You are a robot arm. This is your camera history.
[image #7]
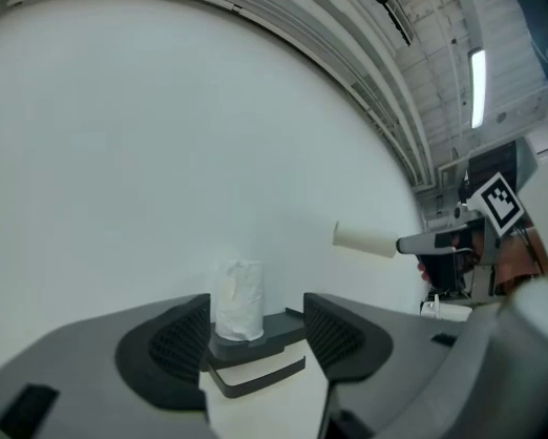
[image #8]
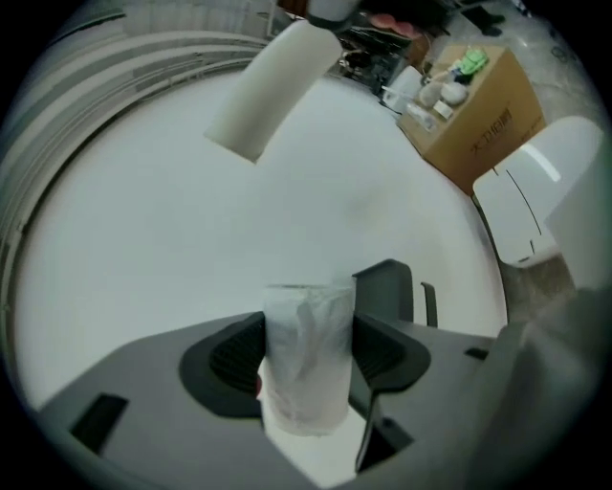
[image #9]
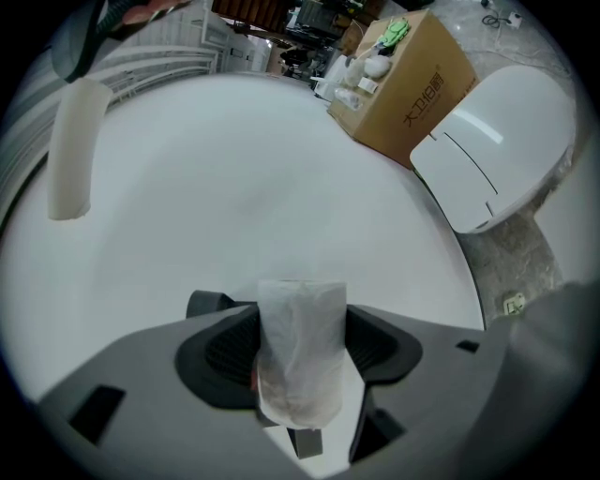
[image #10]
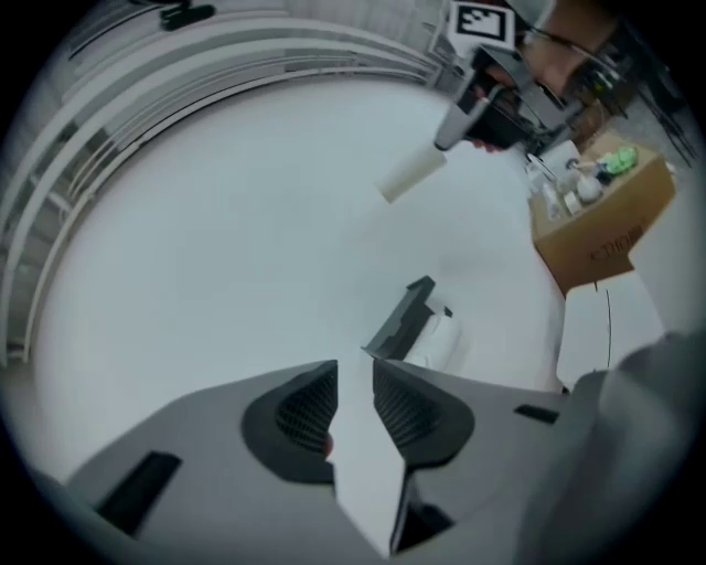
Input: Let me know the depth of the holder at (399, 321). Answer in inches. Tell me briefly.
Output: Roughly 10.6 inches.
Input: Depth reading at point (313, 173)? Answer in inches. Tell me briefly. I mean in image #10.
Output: Estimated at 17.0 inches.
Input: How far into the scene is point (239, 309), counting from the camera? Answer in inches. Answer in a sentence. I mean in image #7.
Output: Point (239, 309) sits about 6.9 inches away.
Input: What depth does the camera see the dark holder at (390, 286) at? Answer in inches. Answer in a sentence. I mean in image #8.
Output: I'd estimate 5.5 inches.
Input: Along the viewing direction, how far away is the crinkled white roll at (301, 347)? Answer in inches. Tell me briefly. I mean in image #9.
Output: 2.9 inches from the camera.
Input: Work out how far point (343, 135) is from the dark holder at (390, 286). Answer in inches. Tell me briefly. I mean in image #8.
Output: Around 20.5 inches.
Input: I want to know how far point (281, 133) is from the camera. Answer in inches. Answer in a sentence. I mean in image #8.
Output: Point (281, 133) sits about 13.6 inches away.
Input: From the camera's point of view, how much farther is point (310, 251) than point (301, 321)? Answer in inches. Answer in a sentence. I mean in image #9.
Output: It's 5.7 inches deeper.
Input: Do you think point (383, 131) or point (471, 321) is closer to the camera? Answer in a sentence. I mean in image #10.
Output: Point (471, 321) is closest.
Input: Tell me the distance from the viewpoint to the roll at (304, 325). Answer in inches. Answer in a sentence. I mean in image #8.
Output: I'd say 2.9 inches.
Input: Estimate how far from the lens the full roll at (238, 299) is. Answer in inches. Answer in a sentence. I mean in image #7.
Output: The full roll at (238, 299) sits about 7.0 inches away.
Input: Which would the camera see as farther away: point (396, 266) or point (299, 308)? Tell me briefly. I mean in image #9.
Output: point (396, 266)
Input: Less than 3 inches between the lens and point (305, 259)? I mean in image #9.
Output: No
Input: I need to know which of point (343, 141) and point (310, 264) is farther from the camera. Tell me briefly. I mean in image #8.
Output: point (343, 141)
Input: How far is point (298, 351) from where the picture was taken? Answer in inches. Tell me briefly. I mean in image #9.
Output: 2.8 inches or so.
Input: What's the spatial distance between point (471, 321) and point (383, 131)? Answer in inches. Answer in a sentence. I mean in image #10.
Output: It comes to 33.0 inches.
